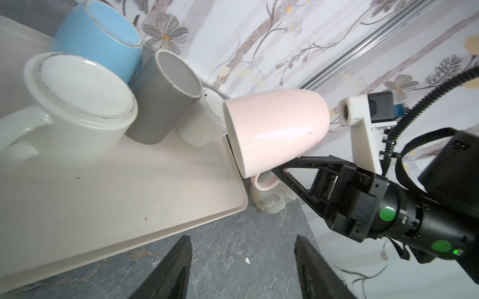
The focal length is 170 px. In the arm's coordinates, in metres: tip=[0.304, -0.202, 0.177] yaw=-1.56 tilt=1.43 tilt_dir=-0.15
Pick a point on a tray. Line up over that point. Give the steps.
Tray: at (104, 202)
Spot straight below the gripper: below the picture
Gap right in the picture ~ -0.055 m
Gap up in the picture ~ 0.073 m
Picture right, in the arm's axes = (cos(yaw), sin(yaw)) = (cos(-1.56), sin(-1.56)) = (0.011, -1.000)
Picture up, in the arm's axes = (-sin(yaw), cos(yaw)) = (1.000, 0.011)
Move = gap right * picture right + gap up * picture up = -0.055 * (0.011, -1.000) + 0.073 * (1.000, 0.011) = (0.072, 0.056) m
Goal = tip + move = (0.304, -0.202) + (0.072, 0.056) = (0.376, -0.146) m
Length of the move = sqrt(0.072**2 + 0.056**2) = 0.091 m
Already lined up (within 0.02 m)? 0.091 >= 0.02, so no
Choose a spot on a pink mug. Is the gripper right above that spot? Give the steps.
Pink mug: at (275, 130)
Spot straight below the gripper: below the picture
Gap right in the picture ~ 0.008 m
Gap up in the picture ~ 0.085 m
Picture right, in the arm's axes = (cos(yaw), sin(yaw)) = (cos(-1.56), sin(-1.56)) = (0.011, -1.000)
Picture up, in the arm's axes = (-sin(yaw), cos(yaw)) = (1.000, 0.011)
Move = gap right * picture right + gap up * picture up = 0.008 * (0.011, -1.000) + 0.085 * (1.000, 0.011) = (0.085, -0.007) m
Goal = tip + move = (0.304, -0.202) + (0.085, -0.007) = (0.389, -0.209) m
Length of the move = sqrt(0.085**2 + (-0.007)**2) = 0.085 m
Lined up (within 0.02 m)? 0.085 >= 0.02, so no
